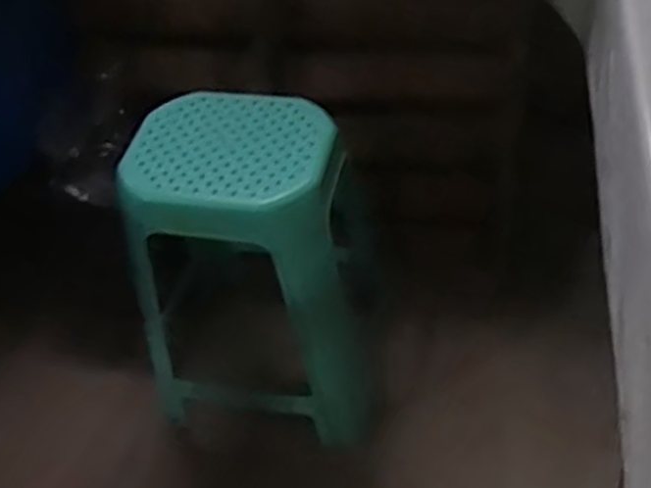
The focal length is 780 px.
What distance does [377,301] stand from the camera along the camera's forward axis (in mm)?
1515

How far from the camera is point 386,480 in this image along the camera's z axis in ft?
4.593

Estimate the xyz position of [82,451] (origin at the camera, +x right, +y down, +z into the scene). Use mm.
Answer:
(-457, 391, 1480)

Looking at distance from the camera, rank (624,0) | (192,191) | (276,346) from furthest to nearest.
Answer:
(276,346)
(192,191)
(624,0)

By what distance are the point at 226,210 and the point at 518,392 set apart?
0.673 metres

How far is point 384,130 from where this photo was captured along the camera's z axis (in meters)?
1.438

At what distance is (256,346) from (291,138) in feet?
1.972

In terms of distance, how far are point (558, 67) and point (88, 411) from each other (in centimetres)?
112.5

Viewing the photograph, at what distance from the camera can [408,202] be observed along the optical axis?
1496 millimetres

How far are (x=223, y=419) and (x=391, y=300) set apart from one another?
0.393 meters

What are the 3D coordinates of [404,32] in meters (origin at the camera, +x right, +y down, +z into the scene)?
(0.146, -0.392, 1.438)

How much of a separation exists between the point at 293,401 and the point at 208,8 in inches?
29.77

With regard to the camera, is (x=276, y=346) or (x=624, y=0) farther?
(x=276, y=346)

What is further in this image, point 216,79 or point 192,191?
point 216,79

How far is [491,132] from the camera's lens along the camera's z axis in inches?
58.12

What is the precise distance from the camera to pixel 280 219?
3.678ft

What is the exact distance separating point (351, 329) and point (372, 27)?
0.575 metres

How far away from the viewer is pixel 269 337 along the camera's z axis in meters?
1.647

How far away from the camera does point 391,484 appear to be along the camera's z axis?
139.4 cm

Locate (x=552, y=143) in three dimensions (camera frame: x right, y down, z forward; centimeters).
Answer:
(43.3, -19.2, 147.3)

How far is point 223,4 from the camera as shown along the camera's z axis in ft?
4.831

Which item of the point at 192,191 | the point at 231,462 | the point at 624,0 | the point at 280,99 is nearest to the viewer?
the point at 624,0

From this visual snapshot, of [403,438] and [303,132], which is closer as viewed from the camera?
[303,132]
